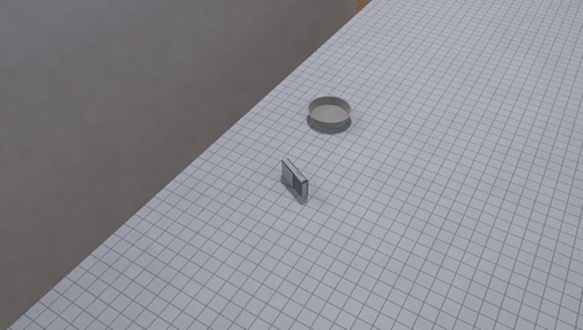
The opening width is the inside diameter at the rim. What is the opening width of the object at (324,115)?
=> approximately 2.6 inches
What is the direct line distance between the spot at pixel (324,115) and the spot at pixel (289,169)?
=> approximately 6.2 inches
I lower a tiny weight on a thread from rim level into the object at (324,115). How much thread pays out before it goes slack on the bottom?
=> approximately 0.5 inches
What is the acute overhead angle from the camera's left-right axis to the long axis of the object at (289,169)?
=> approximately 58°
